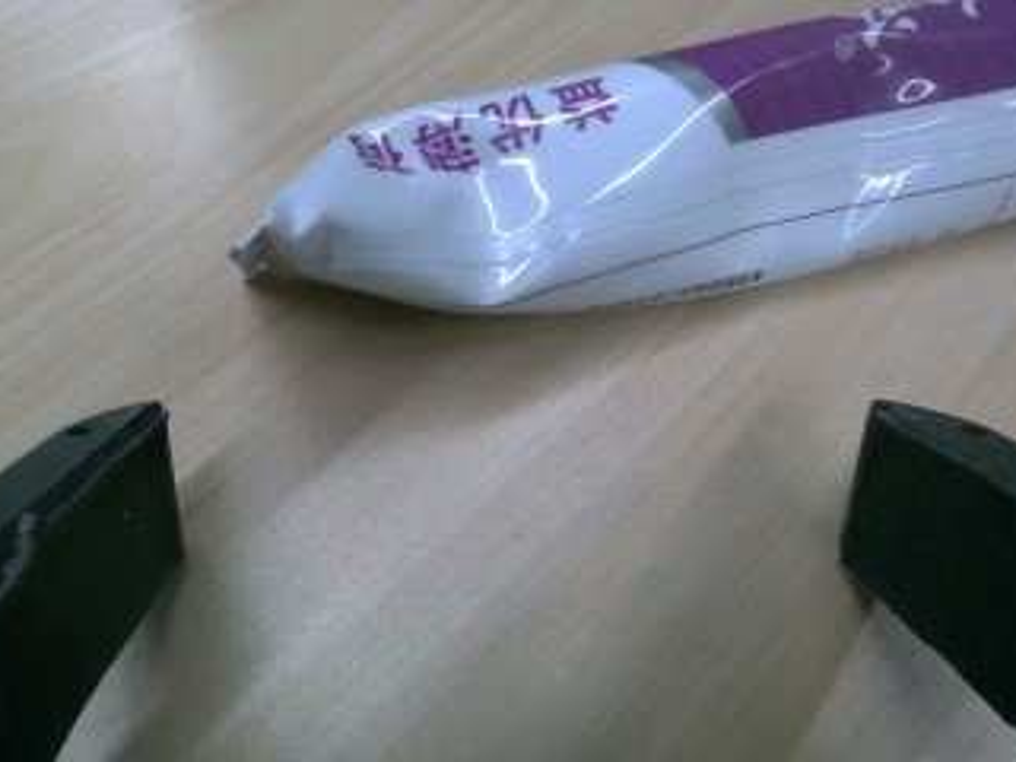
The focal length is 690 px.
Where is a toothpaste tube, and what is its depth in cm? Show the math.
Position in the image: (703, 176)
Endpoints: (656, 56), (708, 292)
Size in pixels = √((708 − 656)² + (292 − 56)²) = 242 px
Actual size ≈ 3.5 cm
Depth = focal length × actual size ÷ size in pixels = 690 × 3.5 ÷ 242 = 10.0 cm
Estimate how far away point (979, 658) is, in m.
0.07
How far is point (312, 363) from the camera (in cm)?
11.1
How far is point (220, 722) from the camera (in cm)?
8.8
